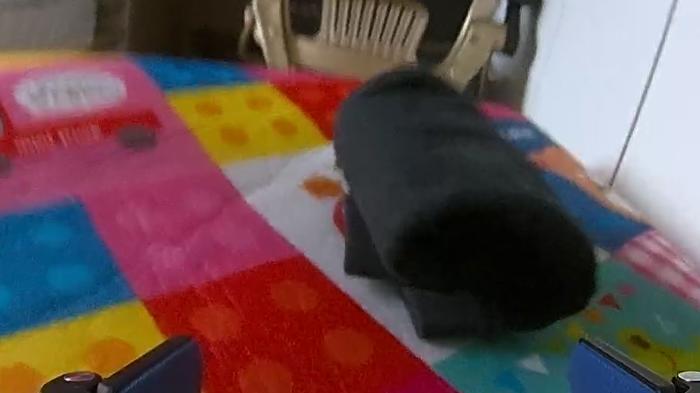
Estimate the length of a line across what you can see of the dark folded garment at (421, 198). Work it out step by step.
Physical size ≈ 16.5 cm
Edges: (339, 110), (543, 327)
Size in the image = √((543 − 339)² + (327 − 110)²) = 298 px
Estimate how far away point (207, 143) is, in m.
0.382
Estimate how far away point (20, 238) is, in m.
0.256
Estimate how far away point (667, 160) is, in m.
0.603
